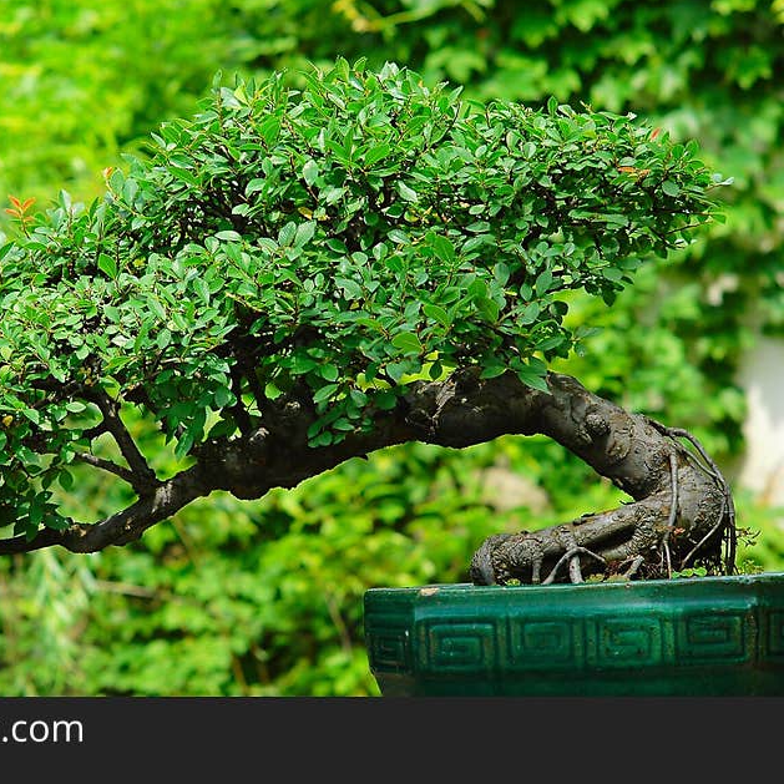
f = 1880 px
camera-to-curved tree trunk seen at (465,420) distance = 4.6 feet
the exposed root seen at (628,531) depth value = 4.5 feet
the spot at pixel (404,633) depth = 4.4 feet
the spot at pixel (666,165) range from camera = 4.4 feet
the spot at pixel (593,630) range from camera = 4.3 feet
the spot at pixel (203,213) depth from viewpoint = 4.6 feet
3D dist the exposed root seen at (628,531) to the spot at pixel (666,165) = 0.9 feet
